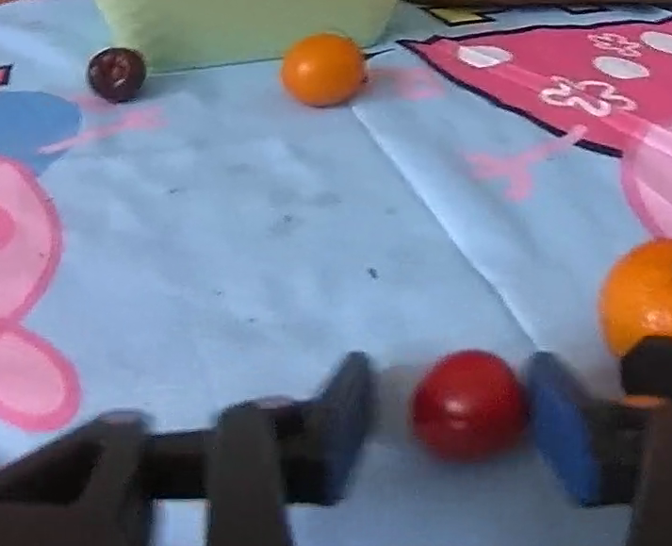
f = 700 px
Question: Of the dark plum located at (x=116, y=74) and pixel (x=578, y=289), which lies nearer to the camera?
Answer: That would be pixel (x=578, y=289).

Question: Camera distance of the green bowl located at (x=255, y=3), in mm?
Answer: Roughly 294mm.

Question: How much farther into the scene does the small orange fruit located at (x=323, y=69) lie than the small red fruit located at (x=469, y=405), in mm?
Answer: That's about 129mm.

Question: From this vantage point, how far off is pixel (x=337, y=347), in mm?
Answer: 183mm from the camera.

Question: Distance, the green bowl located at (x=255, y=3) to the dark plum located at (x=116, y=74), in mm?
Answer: Around 70mm, point to point.

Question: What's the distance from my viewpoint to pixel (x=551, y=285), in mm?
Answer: It's about 201mm away.

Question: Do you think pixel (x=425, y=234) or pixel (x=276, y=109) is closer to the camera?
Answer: It's pixel (x=425, y=234).

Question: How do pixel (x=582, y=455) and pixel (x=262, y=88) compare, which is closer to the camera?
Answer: Pixel (x=582, y=455).

